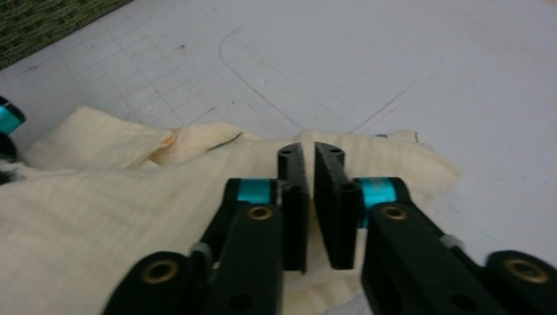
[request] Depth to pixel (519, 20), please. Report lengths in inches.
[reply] I'd estimate 8.7 inches.
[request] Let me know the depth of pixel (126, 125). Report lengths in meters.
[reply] Around 0.183 meters.
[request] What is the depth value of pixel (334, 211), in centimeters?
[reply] 7.8 centimeters or so.
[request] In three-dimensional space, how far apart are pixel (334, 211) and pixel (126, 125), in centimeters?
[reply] About 15.9 centimeters, straight-line.
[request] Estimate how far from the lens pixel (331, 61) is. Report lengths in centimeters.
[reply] Roughly 21.9 centimeters from the viewpoint.
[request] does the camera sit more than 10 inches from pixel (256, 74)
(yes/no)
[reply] no
